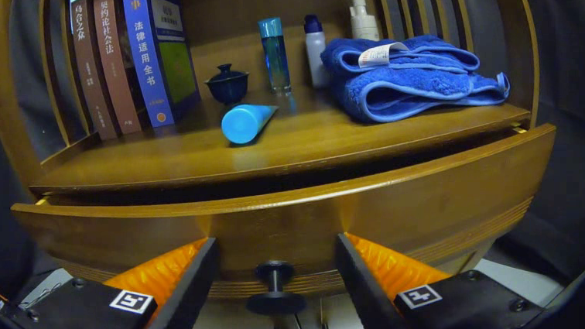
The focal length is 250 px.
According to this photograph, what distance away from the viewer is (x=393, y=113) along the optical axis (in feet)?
0.64

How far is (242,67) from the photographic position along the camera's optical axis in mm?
440

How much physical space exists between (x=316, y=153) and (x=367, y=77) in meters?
0.09

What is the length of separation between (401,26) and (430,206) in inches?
16.51

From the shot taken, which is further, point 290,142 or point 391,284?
point 290,142

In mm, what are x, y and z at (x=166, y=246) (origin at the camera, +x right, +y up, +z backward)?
(-72, -57, -129)

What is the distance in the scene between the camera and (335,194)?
0.12 m

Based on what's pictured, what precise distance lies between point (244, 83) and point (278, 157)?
245 mm

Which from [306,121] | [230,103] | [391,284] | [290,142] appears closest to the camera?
[391,284]

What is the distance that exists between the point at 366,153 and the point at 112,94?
1.100ft

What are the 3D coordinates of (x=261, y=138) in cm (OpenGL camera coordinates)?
(-2.6, 2.4, -20.8)

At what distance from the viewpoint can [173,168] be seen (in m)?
0.17

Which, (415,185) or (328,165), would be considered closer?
(415,185)

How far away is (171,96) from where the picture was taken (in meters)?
0.32

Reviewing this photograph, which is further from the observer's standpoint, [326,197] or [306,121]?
[306,121]

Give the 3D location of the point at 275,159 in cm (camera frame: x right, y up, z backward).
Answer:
(-1.1, 0.3, -16.5)

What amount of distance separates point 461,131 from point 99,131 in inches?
16.72

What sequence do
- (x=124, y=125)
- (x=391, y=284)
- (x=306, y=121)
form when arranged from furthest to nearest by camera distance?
(x=124, y=125), (x=306, y=121), (x=391, y=284)

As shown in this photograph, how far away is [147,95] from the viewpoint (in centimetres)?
29.4

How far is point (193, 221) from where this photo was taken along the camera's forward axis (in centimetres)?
12.3

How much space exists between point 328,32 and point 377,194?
0.43m

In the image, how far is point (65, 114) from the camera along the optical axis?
0.22 meters

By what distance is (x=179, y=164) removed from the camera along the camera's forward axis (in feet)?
0.59
